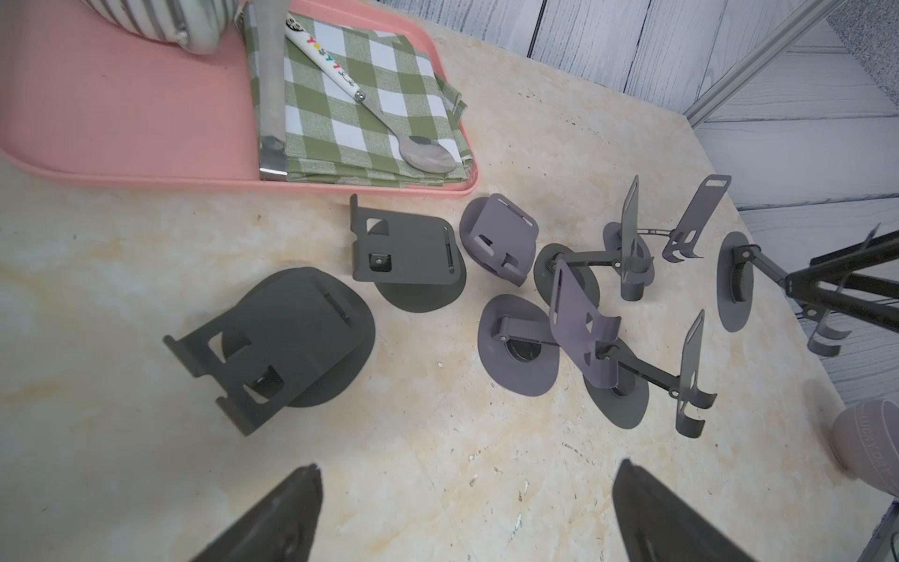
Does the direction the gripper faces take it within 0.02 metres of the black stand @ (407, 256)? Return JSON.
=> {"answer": false}
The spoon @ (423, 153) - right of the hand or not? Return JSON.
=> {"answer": false}
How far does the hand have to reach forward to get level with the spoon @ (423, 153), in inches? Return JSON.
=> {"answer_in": 9.4}
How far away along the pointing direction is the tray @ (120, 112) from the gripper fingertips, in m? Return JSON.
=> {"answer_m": 0.164}
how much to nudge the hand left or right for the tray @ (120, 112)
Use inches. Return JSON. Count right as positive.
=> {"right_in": -8.4}
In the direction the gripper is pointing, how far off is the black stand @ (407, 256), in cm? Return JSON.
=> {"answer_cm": 15.8}
